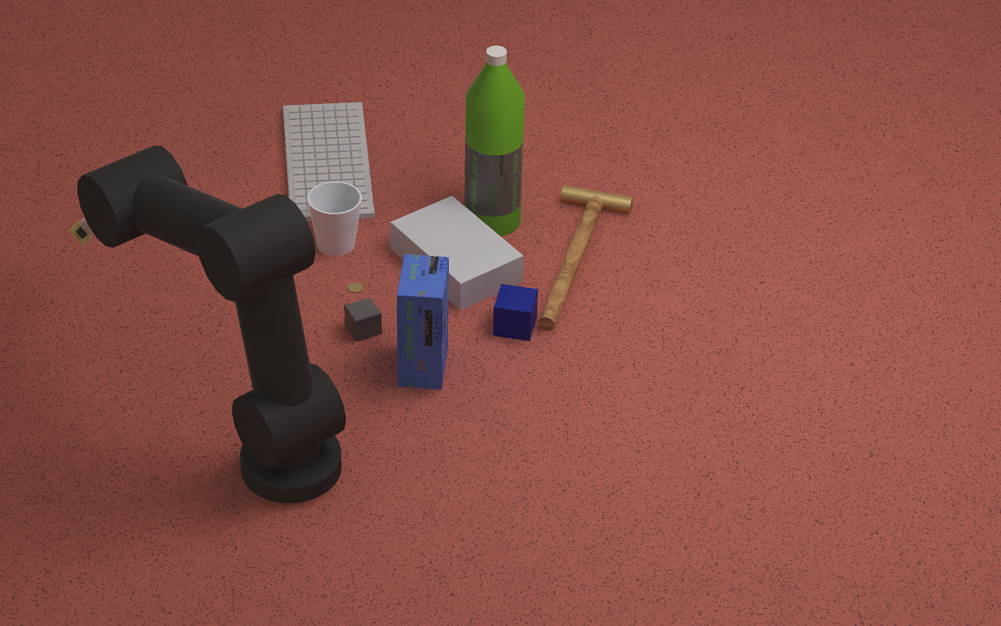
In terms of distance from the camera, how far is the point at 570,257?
3549mm

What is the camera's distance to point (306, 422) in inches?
122.43

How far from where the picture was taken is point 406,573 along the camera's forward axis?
307.2 cm

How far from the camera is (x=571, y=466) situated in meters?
3.235

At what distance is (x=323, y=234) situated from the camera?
3552 mm

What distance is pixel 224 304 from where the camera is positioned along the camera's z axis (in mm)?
3486

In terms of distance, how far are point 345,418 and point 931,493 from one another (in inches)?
31.61

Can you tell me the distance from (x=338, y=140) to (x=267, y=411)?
809 millimetres

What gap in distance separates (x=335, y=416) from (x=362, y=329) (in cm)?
30.2

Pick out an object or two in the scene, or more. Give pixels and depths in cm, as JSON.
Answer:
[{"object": "bottle", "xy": [494, 145], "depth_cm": 351.4}]

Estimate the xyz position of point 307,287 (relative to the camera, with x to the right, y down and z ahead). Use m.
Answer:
(-0.288, -0.038, 3.521)

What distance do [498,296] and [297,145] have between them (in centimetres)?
52.8

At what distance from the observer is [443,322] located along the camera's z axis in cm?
329.7

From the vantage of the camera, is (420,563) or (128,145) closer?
(420,563)

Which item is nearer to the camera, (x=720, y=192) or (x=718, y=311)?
(x=718, y=311)

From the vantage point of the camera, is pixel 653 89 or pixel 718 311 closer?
pixel 718 311

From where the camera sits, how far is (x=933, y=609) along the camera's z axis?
304.3 centimetres

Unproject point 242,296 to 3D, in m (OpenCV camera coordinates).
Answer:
(-0.327, -0.021, 2.993)
